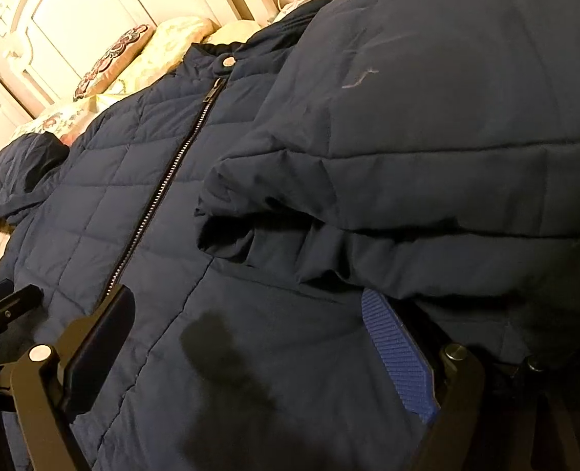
Q: please estimate depth for the spot at pixel x=235, y=397
A: 11.0 centimetres
Q: Which is nearer to us in this shot, the spot at pixel x=308, y=403 or the spot at pixel x=160, y=239?
A: The spot at pixel x=308, y=403
Q: Can you tell me whether the spot at pixel x=319, y=409 or the spot at pixel x=106, y=251 is closer to the camera?
A: The spot at pixel x=319, y=409
Q: What's the depth to the spot at pixel x=241, y=121?
A: 20.9 centimetres
Q: the depth at the spot at pixel x=317, y=367?
A: 10.9 centimetres
